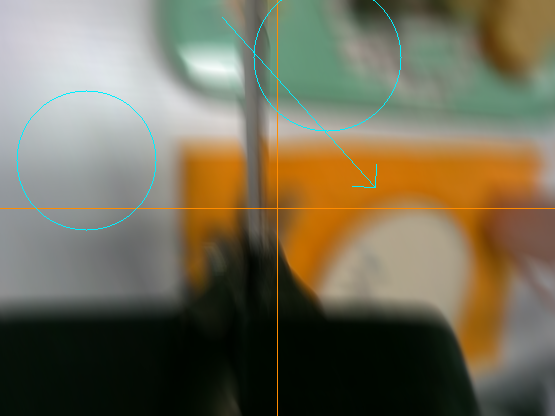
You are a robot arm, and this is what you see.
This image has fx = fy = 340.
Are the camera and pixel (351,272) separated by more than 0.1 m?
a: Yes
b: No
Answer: a
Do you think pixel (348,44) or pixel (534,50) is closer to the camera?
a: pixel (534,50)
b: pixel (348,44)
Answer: b
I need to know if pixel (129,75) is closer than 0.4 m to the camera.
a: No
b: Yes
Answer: b
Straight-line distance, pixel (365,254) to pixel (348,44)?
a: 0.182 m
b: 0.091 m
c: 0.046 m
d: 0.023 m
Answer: a
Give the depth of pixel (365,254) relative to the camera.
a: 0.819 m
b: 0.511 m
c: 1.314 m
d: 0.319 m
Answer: d
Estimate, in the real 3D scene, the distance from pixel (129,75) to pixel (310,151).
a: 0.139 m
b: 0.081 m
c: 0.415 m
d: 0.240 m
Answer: a
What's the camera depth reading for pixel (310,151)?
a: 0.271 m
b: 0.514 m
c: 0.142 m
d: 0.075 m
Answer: a
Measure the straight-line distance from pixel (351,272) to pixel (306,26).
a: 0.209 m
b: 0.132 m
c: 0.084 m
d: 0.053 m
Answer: a
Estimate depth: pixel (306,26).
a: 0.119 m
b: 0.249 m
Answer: b
